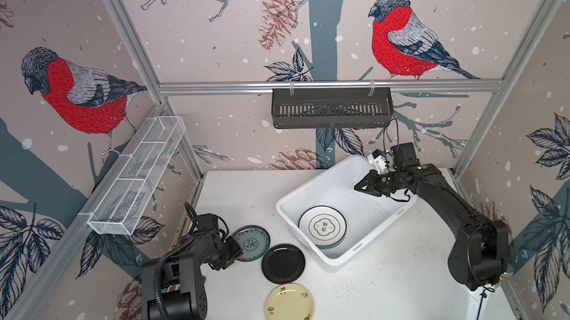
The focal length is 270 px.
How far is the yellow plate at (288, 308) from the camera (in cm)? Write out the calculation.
Edge pixels: (264, 308), (313, 308)
Physical size ≈ 15.5 cm
Size in the image = 313 − 264 = 49 px
Depth = focal length × physical size / size in the image = 270 × 15.5 / 49 = 85.4 cm
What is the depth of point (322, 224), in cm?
102.6
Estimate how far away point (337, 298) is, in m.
0.873
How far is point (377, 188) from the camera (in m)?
0.824
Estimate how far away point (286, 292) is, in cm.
88.0
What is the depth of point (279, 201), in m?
0.943
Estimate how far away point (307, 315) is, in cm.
83.0
